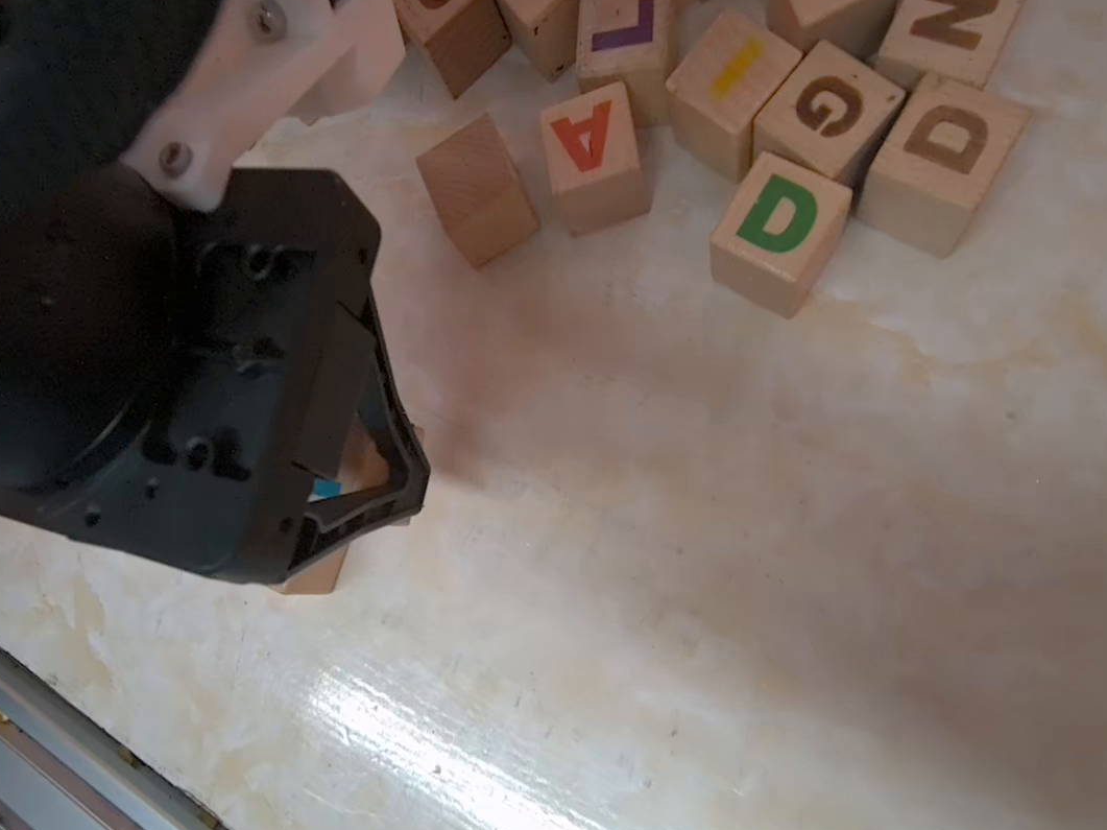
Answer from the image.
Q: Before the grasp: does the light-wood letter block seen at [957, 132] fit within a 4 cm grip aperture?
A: Yes.
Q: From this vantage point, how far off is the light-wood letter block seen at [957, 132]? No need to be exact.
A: 19 cm from the camera.
